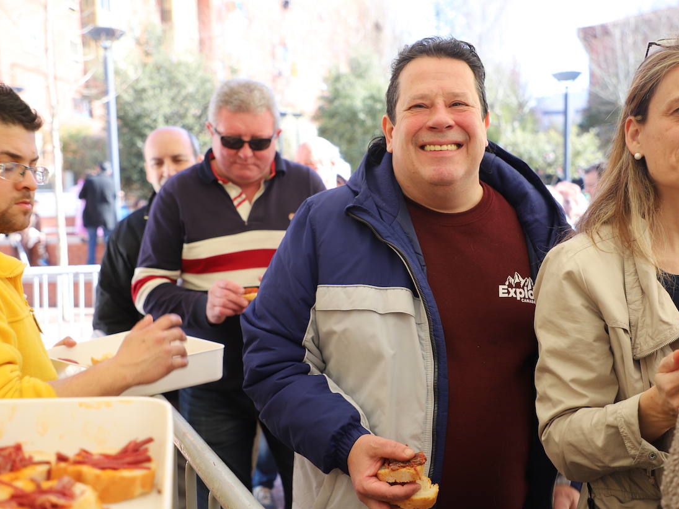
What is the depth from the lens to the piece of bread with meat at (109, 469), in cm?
116.7
